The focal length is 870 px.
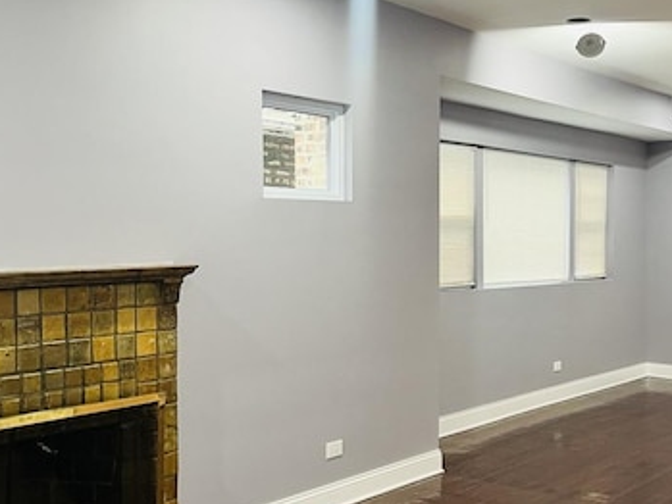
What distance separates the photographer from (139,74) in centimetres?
370

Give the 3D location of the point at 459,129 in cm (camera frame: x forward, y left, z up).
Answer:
(630, -90, 90)

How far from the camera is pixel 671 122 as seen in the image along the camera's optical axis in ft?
25.2

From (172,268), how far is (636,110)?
16.0 ft

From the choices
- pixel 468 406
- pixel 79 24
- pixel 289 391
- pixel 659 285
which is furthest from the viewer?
pixel 659 285

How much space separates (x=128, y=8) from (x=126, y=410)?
1625 mm

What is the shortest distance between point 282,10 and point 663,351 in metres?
5.95

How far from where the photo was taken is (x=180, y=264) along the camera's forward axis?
12.6 ft

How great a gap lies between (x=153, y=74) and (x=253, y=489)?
76.4 inches

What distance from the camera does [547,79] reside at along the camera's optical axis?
6.07m

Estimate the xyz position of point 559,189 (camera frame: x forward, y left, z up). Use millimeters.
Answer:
(7460, -1958, 550)

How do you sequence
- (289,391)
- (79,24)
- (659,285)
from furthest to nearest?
(659,285) → (289,391) → (79,24)

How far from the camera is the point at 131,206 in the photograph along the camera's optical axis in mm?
3685

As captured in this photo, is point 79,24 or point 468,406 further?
point 468,406

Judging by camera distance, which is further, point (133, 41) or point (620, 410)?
point (620, 410)

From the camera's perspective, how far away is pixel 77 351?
11.4 feet

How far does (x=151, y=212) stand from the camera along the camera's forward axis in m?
3.75

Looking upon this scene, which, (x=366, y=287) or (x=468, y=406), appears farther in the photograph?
(x=468, y=406)

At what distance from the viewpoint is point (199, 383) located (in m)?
3.93

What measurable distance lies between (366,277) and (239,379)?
38.5 inches

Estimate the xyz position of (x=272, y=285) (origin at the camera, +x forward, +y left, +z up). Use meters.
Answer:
(4.23, 0.30, -0.16)

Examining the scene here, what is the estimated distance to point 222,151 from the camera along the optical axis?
158 inches

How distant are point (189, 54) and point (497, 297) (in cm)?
357
